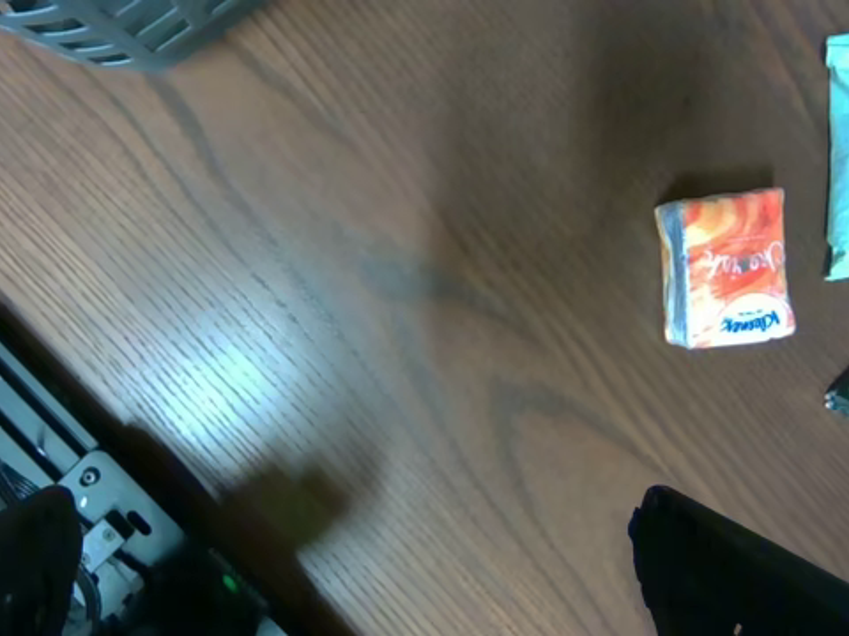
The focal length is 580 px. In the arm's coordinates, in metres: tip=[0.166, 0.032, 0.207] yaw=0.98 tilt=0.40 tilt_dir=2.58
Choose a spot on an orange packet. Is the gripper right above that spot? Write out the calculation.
Orange packet: pixel (727, 265)
Spot straight below the gripper: (354, 360)
Offset right in the picture ≈ 0.177 m
Offset up in the picture ≈ 0.052 m
Picture right, in the arm's axes = (cos(yaw), sin(yaw)) = (cos(0.98), sin(0.98)) = (0.557, 0.830)
Picture up, in the arm's axes = (-sin(yaw), cos(yaw)) = (-0.830, 0.557)
Move = offset right × picture right + offset up × picture up = 0.177 × (0.557, 0.830) + 0.052 × (-0.830, 0.557) = (0.055, 0.176) m
Goal = tip + move = (0.166, 0.032) + (0.055, 0.176) = (0.221, 0.208) m
Length of the move = √(0.055² + 0.176²) = 0.184 m
Lined up (within 0.02 m)? 0.184 ≥ 0.02, so no
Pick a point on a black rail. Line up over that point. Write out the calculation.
Black rail: pixel (48, 444)
Spot straight below the gripper: (354, 360)
Offset right in the picture ≈ -0.165 m
Offset up in the picture ≈ -0.045 m
Picture right, in the arm's axes = (cos(yaw), sin(yaw)) = (cos(0.98), sin(0.98)) = (0.557, 0.830)
Picture up, in the arm's axes = (-sin(yaw), cos(yaw)) = (-0.830, 0.557)
Move = offset right × picture right + offset up × picture up = -0.165 × (0.557, 0.830) + (-0.045) × (-0.830, 0.557) = (-0.055, -0.162) m
Goal = tip + move = (0.166, 0.032) + (-0.055, -0.162) = (0.111, -0.130) m
Length of the move = √((-0.055)² + (-0.162)²) = 0.171 m
Lined up before moving (within 0.02 m)? 0.171 ≥ 0.02, so no
